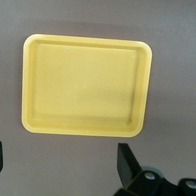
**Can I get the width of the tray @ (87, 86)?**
32.7cm.

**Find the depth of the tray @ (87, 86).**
54.4cm.

